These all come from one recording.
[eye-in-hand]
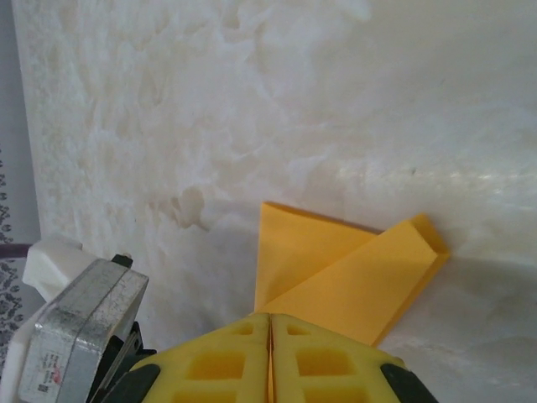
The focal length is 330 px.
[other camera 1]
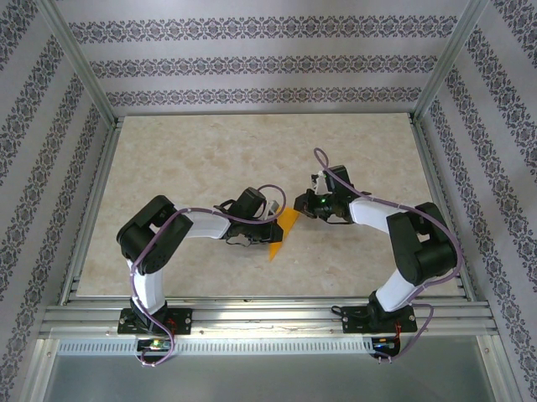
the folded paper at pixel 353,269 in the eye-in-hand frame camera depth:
4.7 in
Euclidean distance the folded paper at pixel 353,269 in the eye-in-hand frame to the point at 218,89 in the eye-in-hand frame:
4.6 in
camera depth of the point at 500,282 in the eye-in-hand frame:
3.7 in
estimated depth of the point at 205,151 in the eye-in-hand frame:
7.5 in
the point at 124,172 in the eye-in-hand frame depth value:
11.1 in
